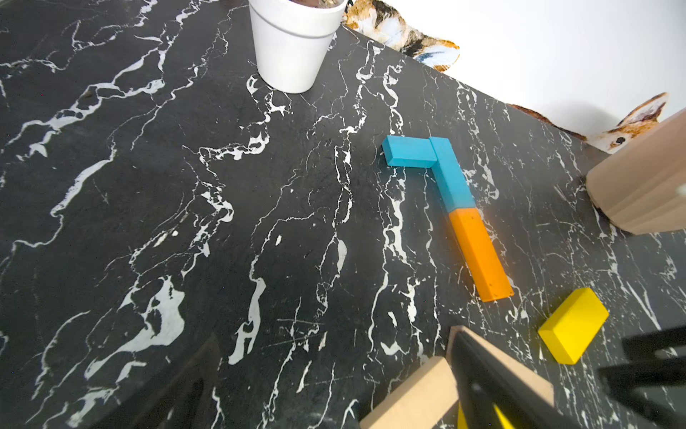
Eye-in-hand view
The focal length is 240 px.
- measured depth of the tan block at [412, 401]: 16.1 centimeters
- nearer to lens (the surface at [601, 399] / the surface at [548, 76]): The surface at [601, 399]
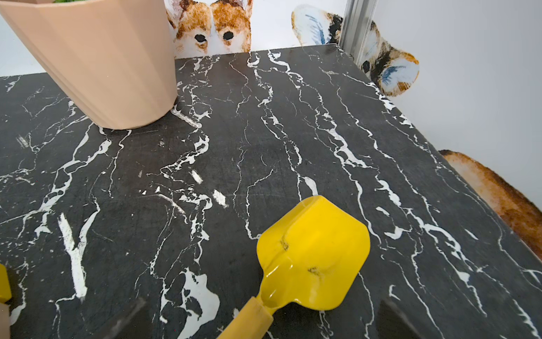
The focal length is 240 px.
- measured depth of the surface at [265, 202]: 21.2 centimeters
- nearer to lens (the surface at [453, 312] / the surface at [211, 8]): The surface at [453, 312]
